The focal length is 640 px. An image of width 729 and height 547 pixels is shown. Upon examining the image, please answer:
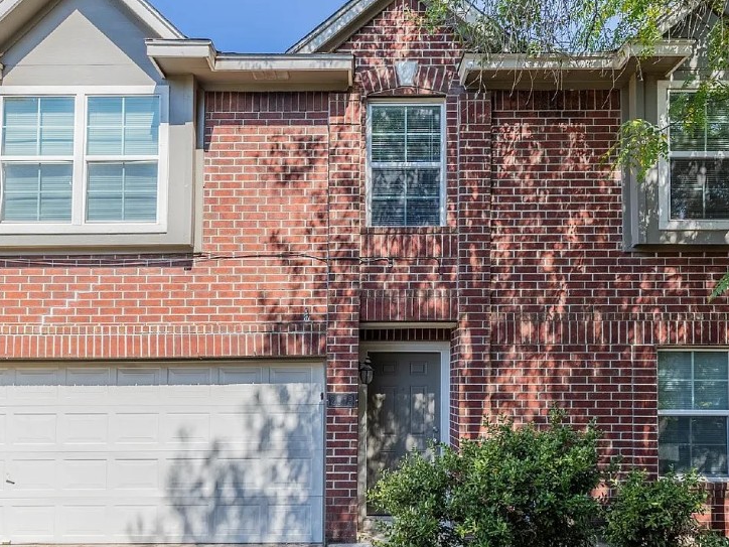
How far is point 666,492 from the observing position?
576cm

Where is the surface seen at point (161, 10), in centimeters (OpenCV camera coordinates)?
(-222, -287, 685)

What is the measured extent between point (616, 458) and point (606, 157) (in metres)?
3.28

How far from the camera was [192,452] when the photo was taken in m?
7.03

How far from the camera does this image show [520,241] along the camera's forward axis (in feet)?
23.3

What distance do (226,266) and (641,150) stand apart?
4415mm

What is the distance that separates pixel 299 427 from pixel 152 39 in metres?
4.48

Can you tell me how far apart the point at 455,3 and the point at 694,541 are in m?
5.94

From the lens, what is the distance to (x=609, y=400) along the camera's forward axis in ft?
22.9

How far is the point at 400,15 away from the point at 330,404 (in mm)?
4427

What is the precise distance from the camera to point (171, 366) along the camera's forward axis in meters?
7.08

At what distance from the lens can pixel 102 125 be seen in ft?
22.6

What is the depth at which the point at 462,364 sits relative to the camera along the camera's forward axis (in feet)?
22.7

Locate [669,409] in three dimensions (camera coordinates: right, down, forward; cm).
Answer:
(329, 147, 710)

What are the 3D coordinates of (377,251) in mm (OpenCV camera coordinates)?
(130, -244, 7040)

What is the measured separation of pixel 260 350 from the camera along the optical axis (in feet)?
22.7

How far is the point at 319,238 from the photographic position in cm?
704

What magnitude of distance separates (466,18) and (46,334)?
5.73m
